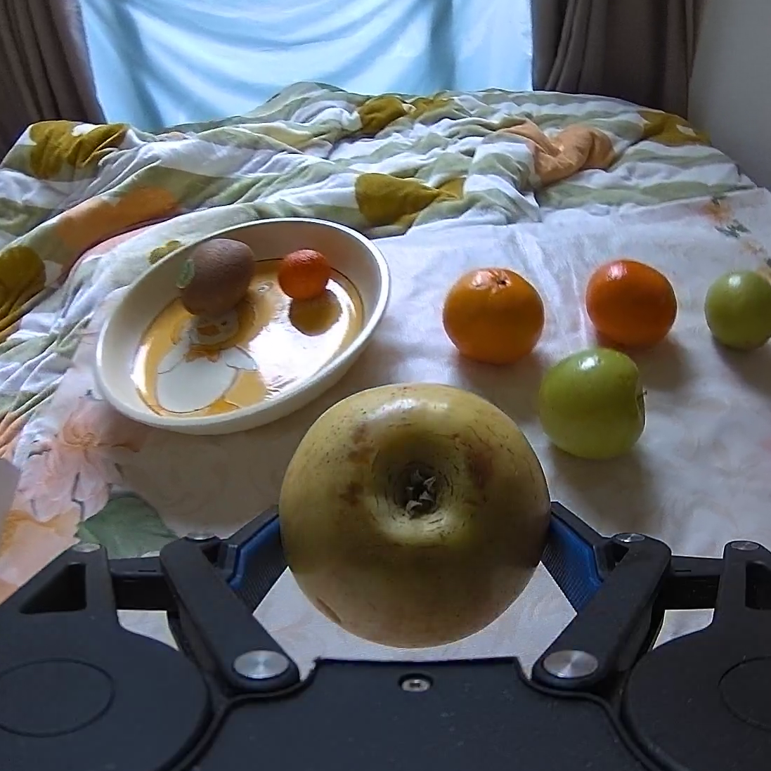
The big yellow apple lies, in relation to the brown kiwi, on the right side of it in the image.
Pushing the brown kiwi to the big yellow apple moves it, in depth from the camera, closer
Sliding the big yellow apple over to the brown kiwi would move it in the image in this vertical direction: up.
